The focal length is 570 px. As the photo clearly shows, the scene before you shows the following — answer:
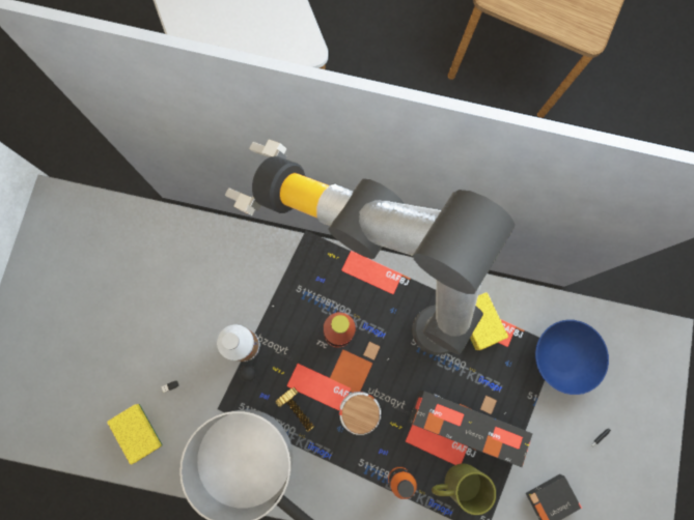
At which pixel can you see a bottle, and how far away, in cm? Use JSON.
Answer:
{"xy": [238, 343], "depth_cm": 103.4}

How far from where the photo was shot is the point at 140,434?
112.9 centimetres

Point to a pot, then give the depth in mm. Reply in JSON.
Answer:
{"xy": [245, 473], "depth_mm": 1138}

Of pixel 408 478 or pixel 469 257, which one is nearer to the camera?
pixel 469 257

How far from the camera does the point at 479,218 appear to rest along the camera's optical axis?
0.59 meters

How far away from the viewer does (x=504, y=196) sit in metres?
1.33

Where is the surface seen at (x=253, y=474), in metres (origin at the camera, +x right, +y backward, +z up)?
(-0.187, -1.138, -0.433)

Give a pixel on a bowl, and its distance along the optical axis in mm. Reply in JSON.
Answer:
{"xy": [572, 356], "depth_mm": 1204}

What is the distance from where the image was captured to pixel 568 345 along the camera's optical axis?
1.21 meters

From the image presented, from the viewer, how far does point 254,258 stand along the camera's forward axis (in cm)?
123.2

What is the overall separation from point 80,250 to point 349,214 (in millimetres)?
724

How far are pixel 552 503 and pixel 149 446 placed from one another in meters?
0.81

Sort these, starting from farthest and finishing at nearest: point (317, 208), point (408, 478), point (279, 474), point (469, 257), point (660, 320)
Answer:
point (660, 320) > point (279, 474) > point (408, 478) > point (317, 208) > point (469, 257)

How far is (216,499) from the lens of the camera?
1.13 metres

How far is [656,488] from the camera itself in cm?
115.9

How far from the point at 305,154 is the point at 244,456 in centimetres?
69.2

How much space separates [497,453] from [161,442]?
672 mm

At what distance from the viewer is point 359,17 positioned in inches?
88.85

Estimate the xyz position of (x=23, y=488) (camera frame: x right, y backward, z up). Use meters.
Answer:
(-1.062, -1.876, -0.751)
